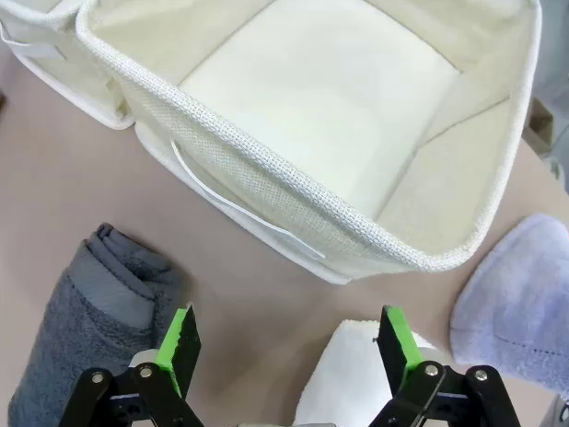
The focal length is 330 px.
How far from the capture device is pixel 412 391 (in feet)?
0.268

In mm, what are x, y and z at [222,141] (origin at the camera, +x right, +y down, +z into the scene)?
(-22, -26, 118)

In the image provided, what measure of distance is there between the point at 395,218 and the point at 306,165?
8.5cm

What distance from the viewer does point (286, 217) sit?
156 mm

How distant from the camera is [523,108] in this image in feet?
0.466

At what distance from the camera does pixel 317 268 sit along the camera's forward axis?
24.4cm

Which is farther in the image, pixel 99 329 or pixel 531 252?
pixel 531 252

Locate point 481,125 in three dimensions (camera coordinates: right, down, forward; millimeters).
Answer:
(122, -55, 177)

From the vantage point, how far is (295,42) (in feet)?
0.952

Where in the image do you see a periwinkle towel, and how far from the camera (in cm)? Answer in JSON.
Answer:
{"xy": [524, 300], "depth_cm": 18.2}

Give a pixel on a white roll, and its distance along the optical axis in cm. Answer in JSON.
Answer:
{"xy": [354, 382], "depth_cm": 18.4}

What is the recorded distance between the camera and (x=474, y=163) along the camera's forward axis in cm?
16.1

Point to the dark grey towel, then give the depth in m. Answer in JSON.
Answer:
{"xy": [87, 317], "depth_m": 0.158}

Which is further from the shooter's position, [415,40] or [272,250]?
[415,40]

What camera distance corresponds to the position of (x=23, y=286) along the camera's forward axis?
0.218 metres

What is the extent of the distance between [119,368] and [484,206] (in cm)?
21.0

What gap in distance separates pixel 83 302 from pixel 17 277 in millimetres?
130

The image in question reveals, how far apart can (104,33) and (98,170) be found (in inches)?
5.23

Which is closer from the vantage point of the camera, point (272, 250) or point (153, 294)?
point (153, 294)

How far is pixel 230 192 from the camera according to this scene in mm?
186
